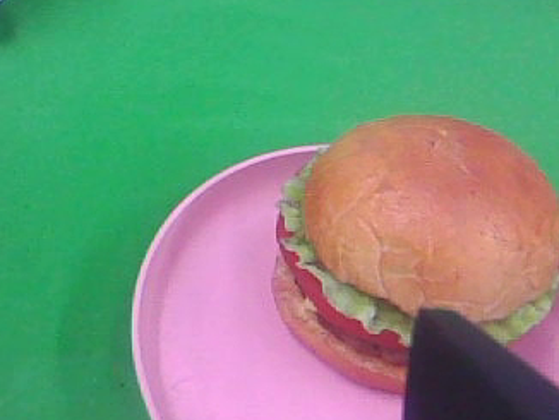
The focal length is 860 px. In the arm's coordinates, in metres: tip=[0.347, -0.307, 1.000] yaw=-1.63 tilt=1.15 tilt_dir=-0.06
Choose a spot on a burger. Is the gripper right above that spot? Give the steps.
Burger: at (422, 211)
Where the gripper would land: below the picture
Gap right in the picture ≈ 0.111 m
Gap up in the picture ≈ 0.162 m
Picture right, in the arm's axes = (cos(yaw), sin(yaw)) = (cos(-1.63), sin(-1.63)) = (-0.059, -0.998)
Picture up, in the arm's axes = (-sin(yaw), cos(yaw)) = (0.998, -0.059)
Move = gap right × picture right + gap up × picture up = 0.111 × (-0.059, -0.998) + 0.162 × (0.998, -0.059) = (0.155, -0.120) m
Goal = tip + move = (0.347, -0.307) + (0.155, -0.120) = (0.502, -0.427) m
Distance to move = √(0.155² + (-0.120)²) = 0.196 m
Lined up (within 0.02 m)? 0.196 ≥ 0.02, so no
